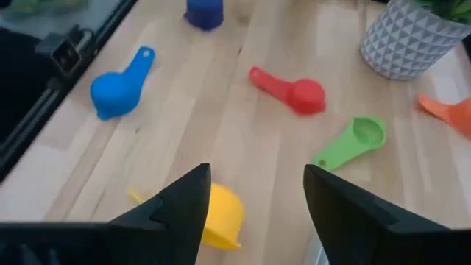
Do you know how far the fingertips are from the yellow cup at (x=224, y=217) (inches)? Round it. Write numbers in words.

Five inches.

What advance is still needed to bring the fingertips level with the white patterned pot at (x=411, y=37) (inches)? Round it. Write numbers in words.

Thirteen inches.

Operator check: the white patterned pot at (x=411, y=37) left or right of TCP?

Right.

